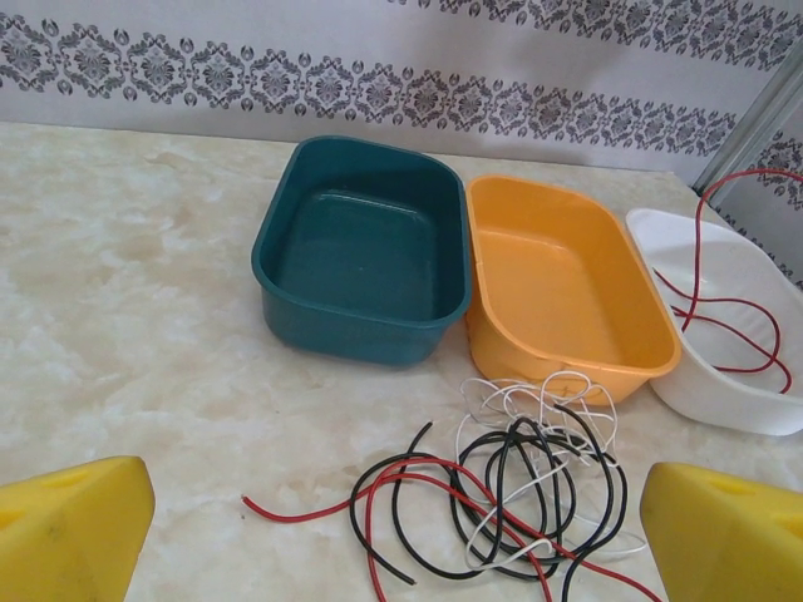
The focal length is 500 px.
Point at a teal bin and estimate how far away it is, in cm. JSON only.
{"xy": [360, 253], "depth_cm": 47.4}
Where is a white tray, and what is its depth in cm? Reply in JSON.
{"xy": [745, 401], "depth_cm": 37.4}
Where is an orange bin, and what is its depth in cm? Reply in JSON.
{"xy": [567, 300], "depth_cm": 49.0}
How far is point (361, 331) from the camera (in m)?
0.34
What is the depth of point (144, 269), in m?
0.41
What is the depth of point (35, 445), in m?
0.29
